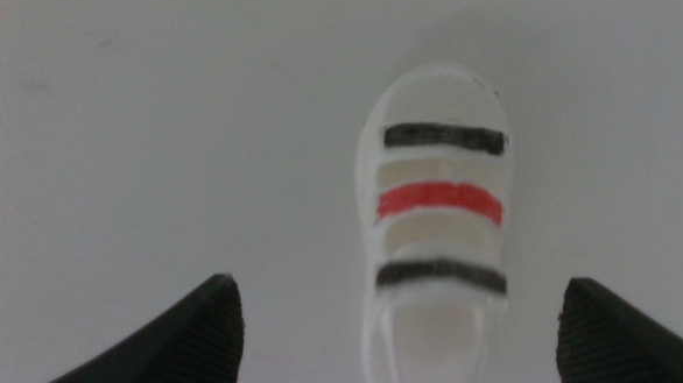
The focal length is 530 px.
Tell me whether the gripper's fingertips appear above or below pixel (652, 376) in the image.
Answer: Above.
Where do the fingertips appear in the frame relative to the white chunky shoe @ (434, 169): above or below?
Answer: Below.
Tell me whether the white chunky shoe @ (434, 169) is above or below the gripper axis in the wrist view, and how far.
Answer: Up: 1.6 cm.
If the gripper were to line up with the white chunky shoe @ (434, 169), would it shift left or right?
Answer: Right.
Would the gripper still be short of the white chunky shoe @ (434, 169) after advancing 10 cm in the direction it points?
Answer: No.
